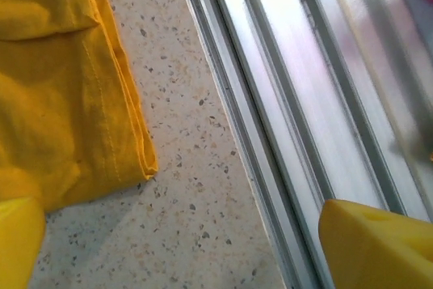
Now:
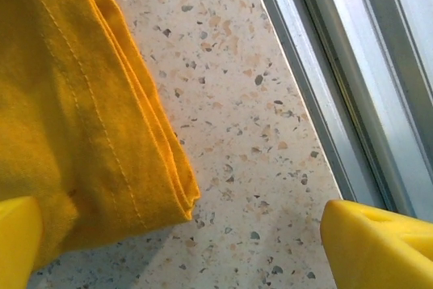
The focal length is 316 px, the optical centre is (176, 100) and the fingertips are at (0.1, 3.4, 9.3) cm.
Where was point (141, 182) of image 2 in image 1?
[121, 151]
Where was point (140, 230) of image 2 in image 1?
[116, 183]
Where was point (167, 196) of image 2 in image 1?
[135, 159]
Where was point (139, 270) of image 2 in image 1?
[112, 226]
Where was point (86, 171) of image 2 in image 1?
[90, 145]
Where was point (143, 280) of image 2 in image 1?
[114, 234]
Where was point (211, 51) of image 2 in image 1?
[175, 83]
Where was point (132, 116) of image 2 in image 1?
[122, 112]
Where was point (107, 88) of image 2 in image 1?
[111, 95]
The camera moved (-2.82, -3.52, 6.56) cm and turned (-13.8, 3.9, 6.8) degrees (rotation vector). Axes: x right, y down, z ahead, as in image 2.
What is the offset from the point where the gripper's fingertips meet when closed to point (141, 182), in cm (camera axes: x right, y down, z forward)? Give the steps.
Match in image 1: (121, 151)
Lens distortion: small
With the camera's turn undone = (121, 151) rotated by (13.8, -3.9, -6.8) degrees = (101, 82)
Disparity in y = 82 - 182 = -100 px
Pixels from centre = 82 - 100 = -18 px
Depth = (focal length * move down - pixels from centre * move ahead) / disparity = (316 * (-3.52) - (-18) * 6.56) / (-100) = (-1112.32 - (-118.08)) / (-100) = -994.24 / (-100) = 9.9 cm
Right of the camera = (x - centre x) * depth / focal length = (141 - 176) * 9.9 / 316 = -1.1 cm
Down from the camera = (y - centre y) * depth / focal length = (182 - 100) * 9.9 / 316 = 2.6 cm
Offset = (right, down, depth) - fingertips = (-1.1, 2.6, 9.9) - (0.1, 3.4, 9.3) = (-1.2, -0.8, 0.6) cm
Between the fingers? maybe
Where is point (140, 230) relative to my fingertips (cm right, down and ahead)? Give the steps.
Match in image 1: (116, 183)
Lens distortion: small
With the camera's turn undone = (116, 183) rotated by (13.8, -3.9, -6.8) degrees = (102, 113)
Disparity in y = 113 - 230 = -117 px
Pixels from centre = 113 - 100 = 13 px
Depth = (focal length * move down - pixels from centre * move ahead) / disparity = (316 * (-3.52) - 13 * 6.56) / (-117) = (-1112.32 - 85.28) / (-117) = -1197.6 / (-117) = 10.2 cm
Right of the camera = (x - centre x) * depth / focal length = (140 - 176) * 10.2 / 316 = -1.2 cm
Down from the camera = (y - centre y) * depth / focal length = (230 - 100) * 10.2 / 316 = 4.2 cm
Offset = (right, down, depth) - fingertips = (-1.2, 4.2, 10.2) - (0.1, 3.4, 9.3) = (-1.3, 0.8, 0.9) cm
Between the fingers? maybe
